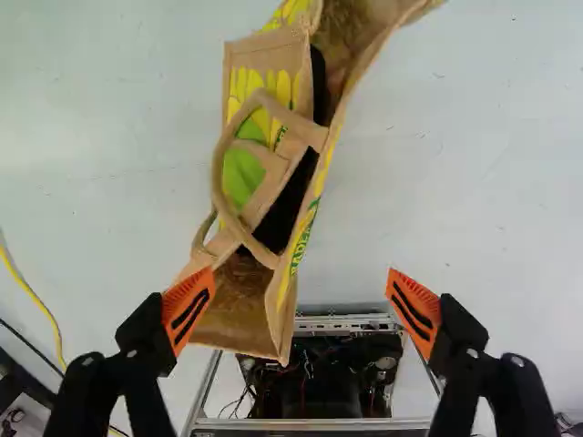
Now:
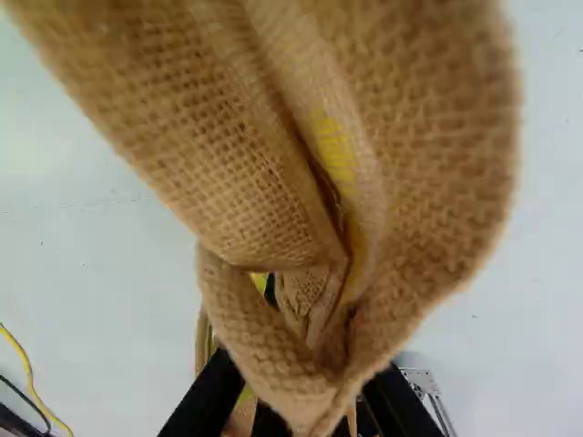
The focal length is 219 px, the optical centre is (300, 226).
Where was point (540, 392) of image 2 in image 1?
[521, 343]
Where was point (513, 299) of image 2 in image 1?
[479, 246]
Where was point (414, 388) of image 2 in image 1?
[396, 327]
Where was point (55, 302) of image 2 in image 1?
[84, 267]
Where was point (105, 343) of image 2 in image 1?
[128, 304]
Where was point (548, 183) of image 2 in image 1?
[496, 136]
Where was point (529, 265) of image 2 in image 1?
[490, 213]
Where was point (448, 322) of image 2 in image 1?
[424, 270]
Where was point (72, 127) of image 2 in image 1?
[100, 108]
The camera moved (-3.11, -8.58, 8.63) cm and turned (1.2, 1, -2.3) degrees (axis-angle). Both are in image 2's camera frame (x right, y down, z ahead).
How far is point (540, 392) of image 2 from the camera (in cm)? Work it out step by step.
In image 1: (521, 343)
Lens distortion: too large to triangulate
Estimated depth ≈ 68.6 cm
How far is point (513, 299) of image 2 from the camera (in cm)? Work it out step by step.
In image 1: (479, 246)
Lens distortion: small
With the camera's turn undone = (479, 246) rotated by (-1.2, -1, 2.3) degrees = (472, 257)
Parallax in y = 257 - 299 = -42 px
Pixels from centre = 257 - 226 = 31 px
Depth = (focal length × move down - pixels from centre × move ahead) / parallax = (219 × (-8.58) - 31 × 8.63) / (-42) = (-1879.02 - 267.53) / (-42) = -2146.55 / (-42) = 51.1 cm
